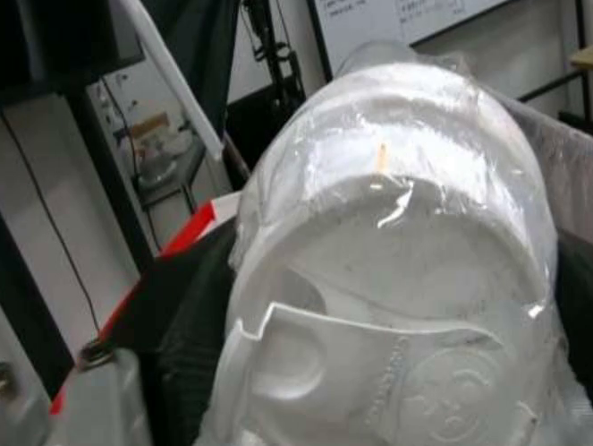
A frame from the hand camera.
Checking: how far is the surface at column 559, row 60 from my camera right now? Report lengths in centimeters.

Maybe 271.1 cm.

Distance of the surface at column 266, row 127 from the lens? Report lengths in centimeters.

Depth: 262.4 cm.

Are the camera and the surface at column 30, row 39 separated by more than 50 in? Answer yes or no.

No.

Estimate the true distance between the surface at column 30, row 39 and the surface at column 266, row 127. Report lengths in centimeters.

About 180.9 cm, straight-line.

